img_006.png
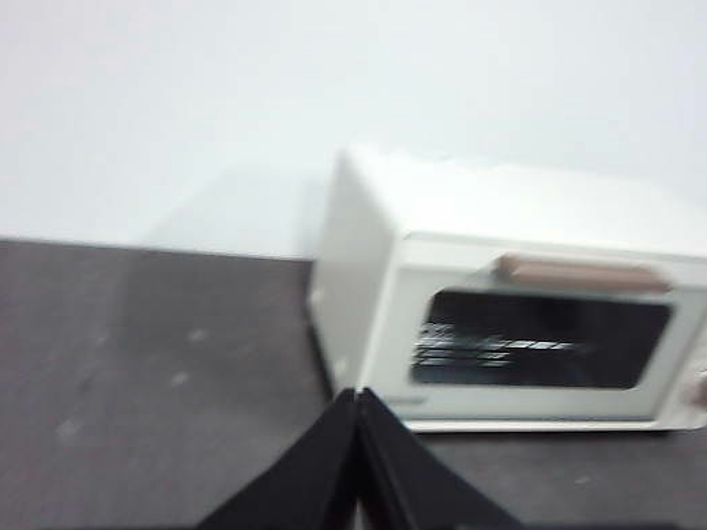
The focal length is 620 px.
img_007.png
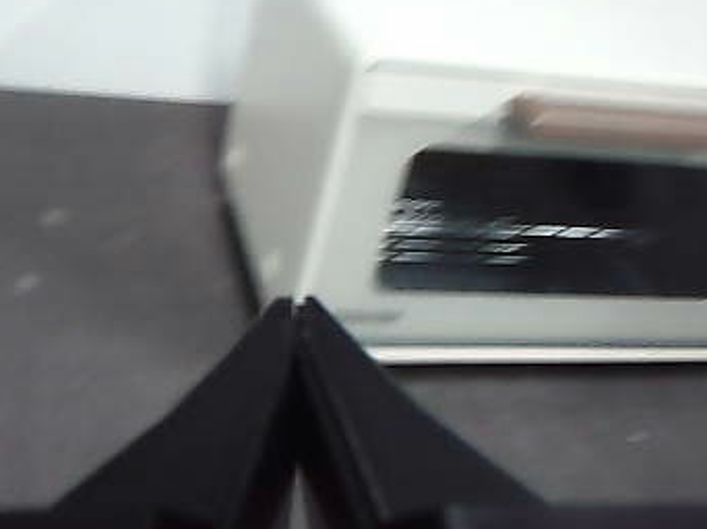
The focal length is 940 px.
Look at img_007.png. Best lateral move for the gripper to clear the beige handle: left.
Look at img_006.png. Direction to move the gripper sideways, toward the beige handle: right.
